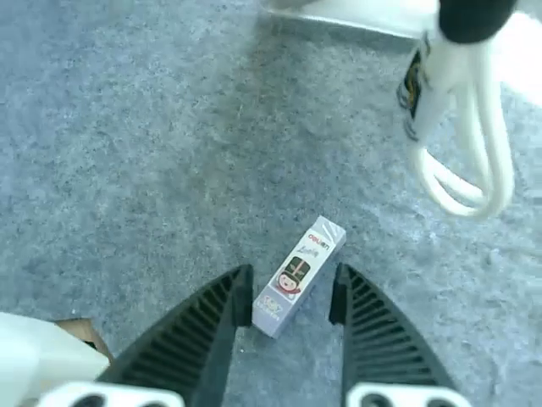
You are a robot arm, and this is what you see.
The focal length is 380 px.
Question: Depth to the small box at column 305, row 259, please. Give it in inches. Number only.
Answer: 7.0

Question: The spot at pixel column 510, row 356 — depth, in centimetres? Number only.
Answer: 16.0

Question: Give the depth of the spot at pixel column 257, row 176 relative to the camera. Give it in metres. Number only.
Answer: 0.218

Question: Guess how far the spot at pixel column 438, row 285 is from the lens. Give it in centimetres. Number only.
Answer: 17.7

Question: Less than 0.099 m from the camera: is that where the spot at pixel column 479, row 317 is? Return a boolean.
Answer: False

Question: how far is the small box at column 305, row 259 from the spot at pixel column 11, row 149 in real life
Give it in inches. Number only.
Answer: 8.7

